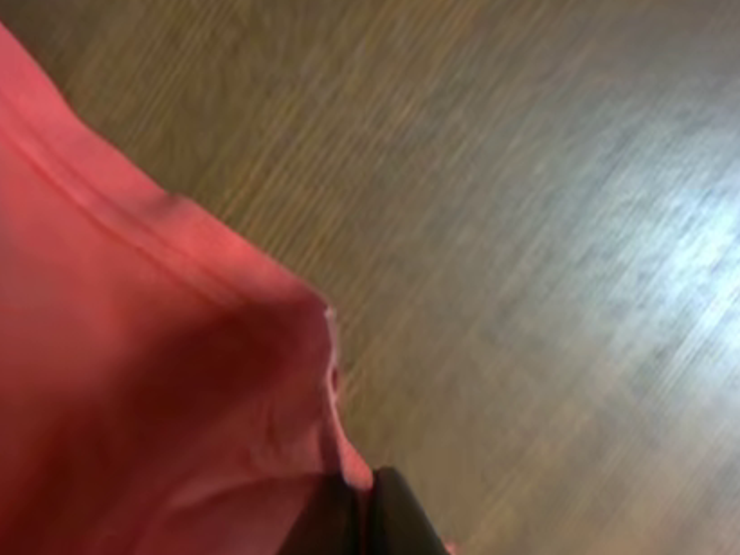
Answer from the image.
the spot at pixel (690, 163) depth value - 17 centimeters
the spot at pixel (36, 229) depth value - 15 centimeters
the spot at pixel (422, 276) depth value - 16 centimeters
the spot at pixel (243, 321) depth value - 16 centimeters
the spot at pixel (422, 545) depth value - 7 centimeters
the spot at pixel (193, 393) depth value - 16 centimeters
